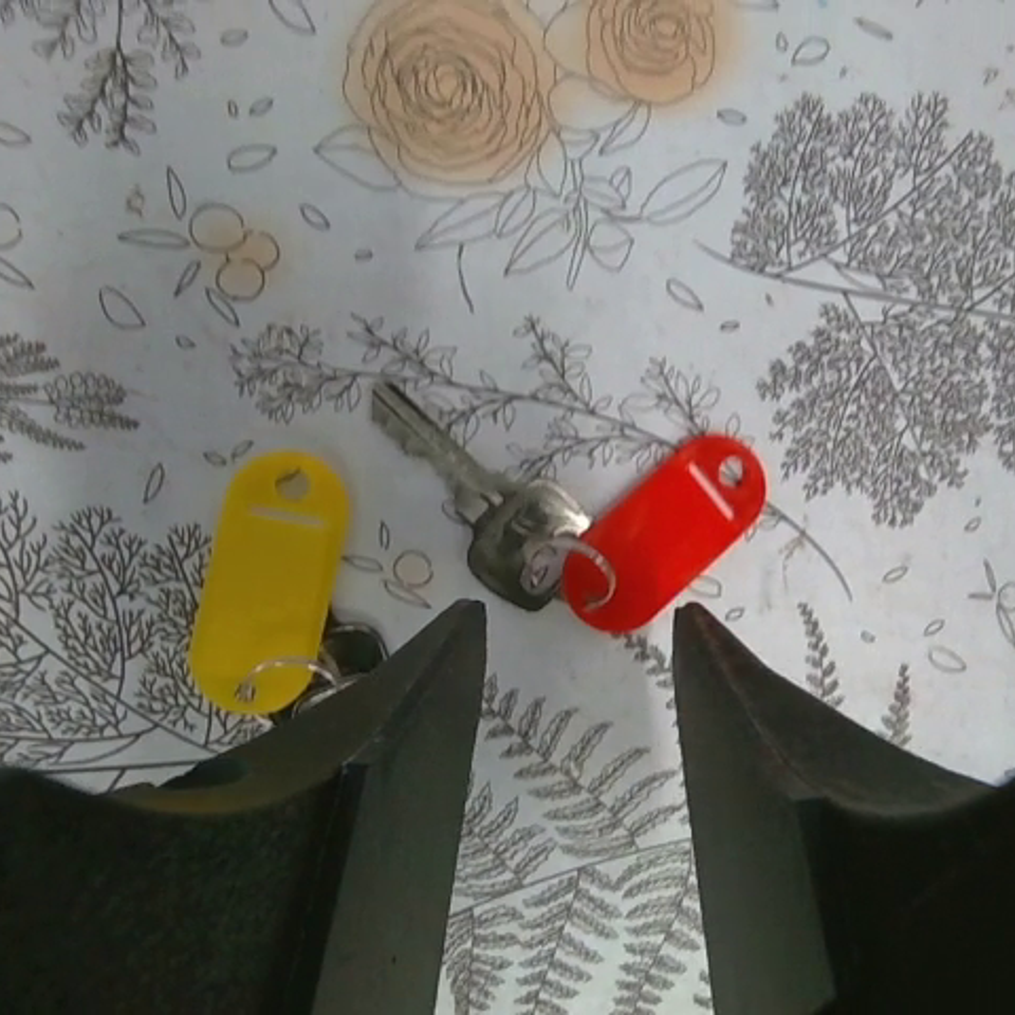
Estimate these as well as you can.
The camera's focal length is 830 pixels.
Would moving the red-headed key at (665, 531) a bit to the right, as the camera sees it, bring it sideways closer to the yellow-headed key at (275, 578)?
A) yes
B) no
B) no

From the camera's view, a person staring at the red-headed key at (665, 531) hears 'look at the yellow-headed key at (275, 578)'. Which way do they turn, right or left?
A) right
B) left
B) left

